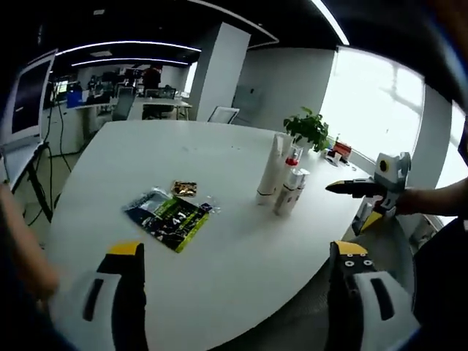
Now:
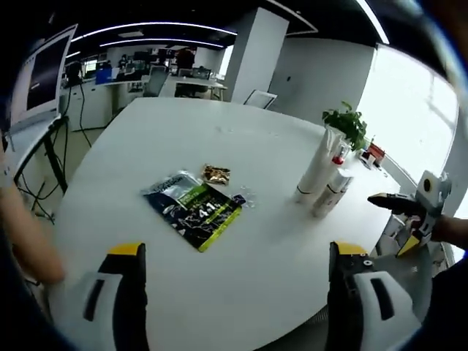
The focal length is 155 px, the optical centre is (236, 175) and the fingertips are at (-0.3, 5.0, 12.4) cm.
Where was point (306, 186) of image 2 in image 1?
[264, 189]
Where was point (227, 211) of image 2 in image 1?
[197, 218]
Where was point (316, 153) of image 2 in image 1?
[270, 158]
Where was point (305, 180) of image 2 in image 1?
[263, 183]
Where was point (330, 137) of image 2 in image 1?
[279, 141]
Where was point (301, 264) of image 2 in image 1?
[269, 256]
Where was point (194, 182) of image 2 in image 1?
[165, 196]
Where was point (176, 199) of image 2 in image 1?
[152, 212]
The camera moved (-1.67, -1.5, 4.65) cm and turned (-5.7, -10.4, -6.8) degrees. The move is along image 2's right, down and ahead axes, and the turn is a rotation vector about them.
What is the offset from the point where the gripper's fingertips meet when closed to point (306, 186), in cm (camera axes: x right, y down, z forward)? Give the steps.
Match in image 1: (264, 189)
Lens distortion: too large to triangulate
Estimated depth ≈ 31.7 cm
Right of the camera ≈ 15.3 cm
Down from the camera ≈ 2.6 cm
Offset = (right, down, depth) - fingertips = (15.3, 2.6, 31.7) - (-0.3, 5.0, 12.4) = (15.6, -2.4, 19.3) cm
Between the fingers? no
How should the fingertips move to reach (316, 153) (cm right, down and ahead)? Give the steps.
Match in image 1: (270, 158)
Lens distortion: too large to triangulate
Estimated depth ≈ 27.6 cm
Right of the camera ≈ 15.9 cm
Down from the camera ≈ -4.2 cm
Offset = (right, down, depth) - fingertips = (15.9, -4.2, 27.6) - (-0.3, 5.0, 12.4) = (16.2, -9.2, 15.2) cm
Between the fingers? no
